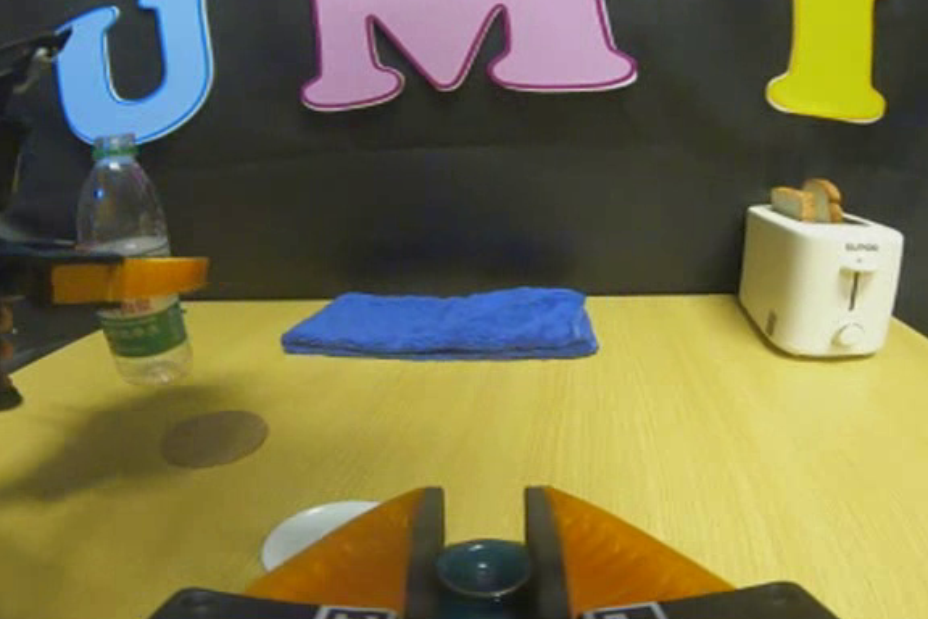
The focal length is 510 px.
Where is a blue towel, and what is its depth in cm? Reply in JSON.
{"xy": [501, 324], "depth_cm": 58.4}
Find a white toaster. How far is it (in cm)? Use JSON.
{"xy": [817, 265], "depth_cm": 41.7}
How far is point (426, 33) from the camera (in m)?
0.520
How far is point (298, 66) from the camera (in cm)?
54.9
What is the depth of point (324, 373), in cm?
53.6
